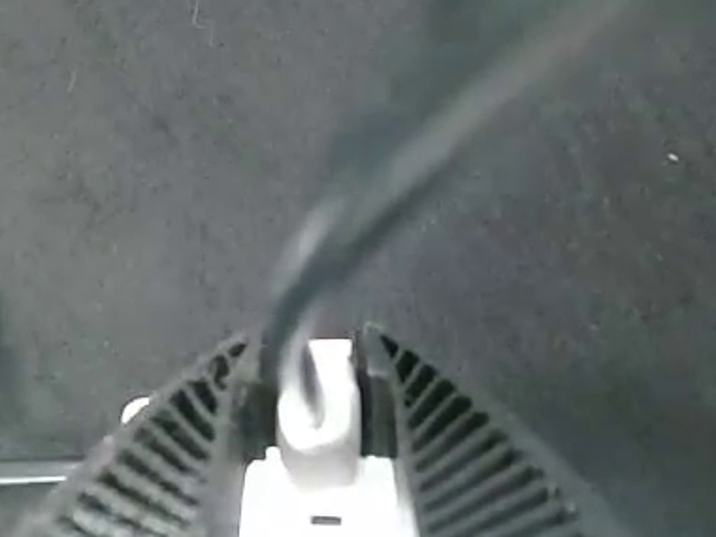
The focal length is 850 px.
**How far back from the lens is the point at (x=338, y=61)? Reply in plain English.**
Close to 18 centimeters.

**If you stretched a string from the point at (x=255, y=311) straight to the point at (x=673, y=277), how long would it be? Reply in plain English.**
Close to 8 centimeters.

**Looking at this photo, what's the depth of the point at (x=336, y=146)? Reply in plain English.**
17 centimeters or so.

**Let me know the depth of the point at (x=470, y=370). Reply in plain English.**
Roughly 16 centimeters from the viewpoint.

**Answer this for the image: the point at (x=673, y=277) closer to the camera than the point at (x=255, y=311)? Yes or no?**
yes

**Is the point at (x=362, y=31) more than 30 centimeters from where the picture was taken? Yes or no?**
no

